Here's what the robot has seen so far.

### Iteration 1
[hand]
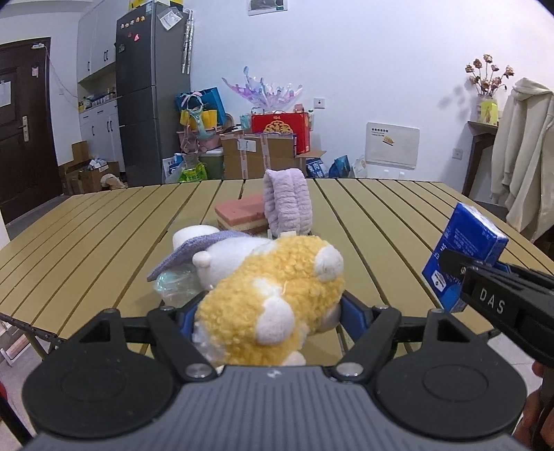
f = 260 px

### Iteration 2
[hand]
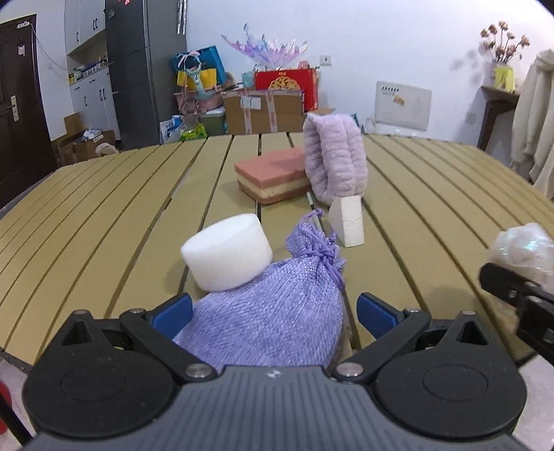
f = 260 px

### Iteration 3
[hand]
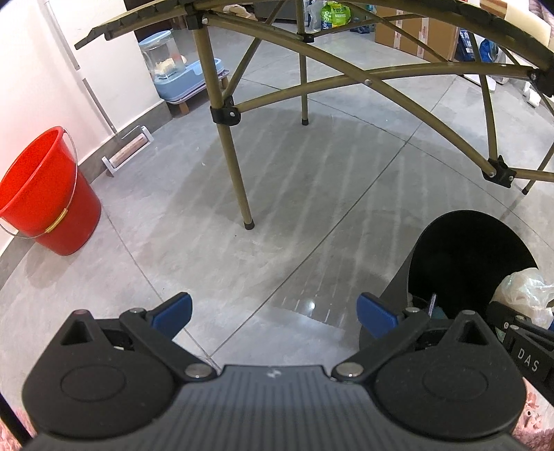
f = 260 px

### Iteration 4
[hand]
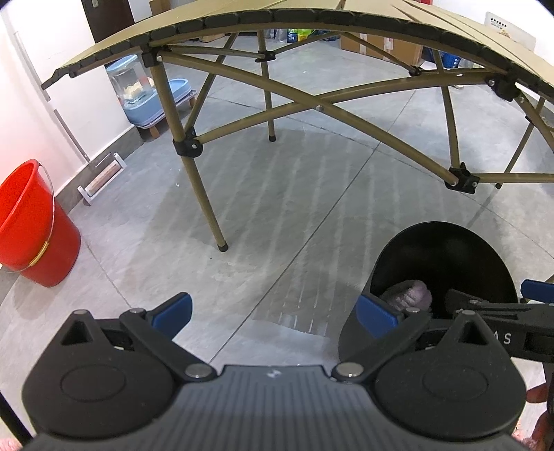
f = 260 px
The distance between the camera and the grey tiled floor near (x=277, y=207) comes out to 68 cm.
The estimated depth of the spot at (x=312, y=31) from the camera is 154 cm.
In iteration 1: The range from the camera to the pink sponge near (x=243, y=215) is 38 cm.
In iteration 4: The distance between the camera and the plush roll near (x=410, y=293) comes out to 38 cm.
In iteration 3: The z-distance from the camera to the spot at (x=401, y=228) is 57 cm.
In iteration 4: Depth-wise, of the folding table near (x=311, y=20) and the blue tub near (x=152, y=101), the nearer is the folding table.
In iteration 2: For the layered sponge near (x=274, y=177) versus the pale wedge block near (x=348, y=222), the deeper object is the layered sponge.
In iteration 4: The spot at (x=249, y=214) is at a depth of 67 cm.
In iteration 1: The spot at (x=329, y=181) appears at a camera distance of 65 cm.
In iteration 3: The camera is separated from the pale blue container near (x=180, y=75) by 83 cm.
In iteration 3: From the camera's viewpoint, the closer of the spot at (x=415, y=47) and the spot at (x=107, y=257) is the spot at (x=107, y=257).
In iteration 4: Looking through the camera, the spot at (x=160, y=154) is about 87 cm away.
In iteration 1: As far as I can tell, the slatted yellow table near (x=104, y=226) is 44 cm from the camera.
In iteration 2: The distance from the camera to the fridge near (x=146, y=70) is 154 cm.
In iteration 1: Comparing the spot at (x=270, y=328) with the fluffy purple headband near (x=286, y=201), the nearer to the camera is the spot at (x=270, y=328).
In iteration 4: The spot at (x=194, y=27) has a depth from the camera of 16 cm.
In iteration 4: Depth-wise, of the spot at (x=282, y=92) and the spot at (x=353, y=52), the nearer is the spot at (x=282, y=92).
